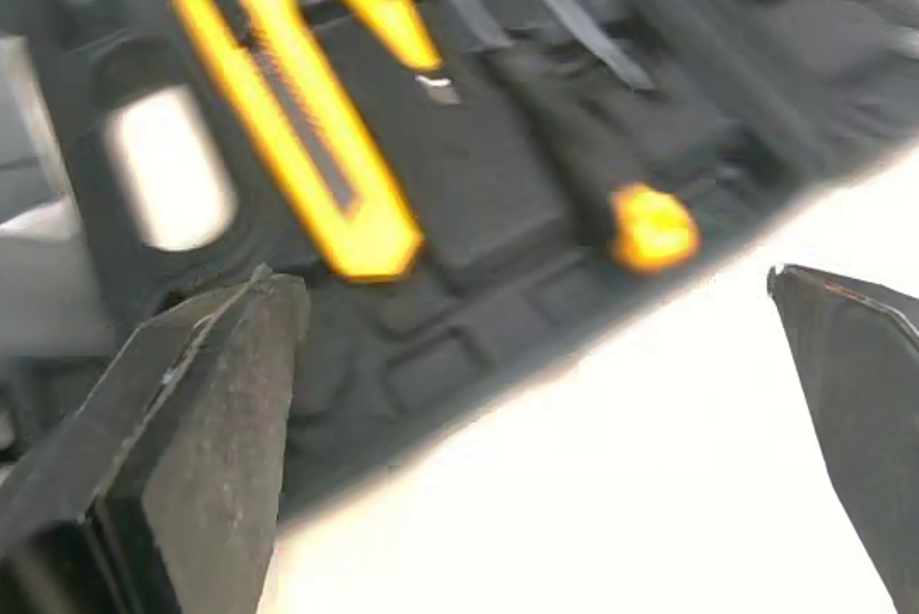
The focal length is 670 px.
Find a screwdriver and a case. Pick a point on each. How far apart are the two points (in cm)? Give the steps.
Screwdriver: at (236, 9), depth ≈ 22.1 cm
Case: at (788, 86), depth ≈ 19.7 cm
Gap across the image ≈ 17.6 cm
Depth gap = 22.1 - 19.7 = 2.4 cm
Distance = sqrt(gap across the image^2 + depth gap^2) = sqrt(17.6^2 + 2.4^2) = 17.8 cm
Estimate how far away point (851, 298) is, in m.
0.08
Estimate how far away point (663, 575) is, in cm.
15.9
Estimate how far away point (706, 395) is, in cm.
17.8
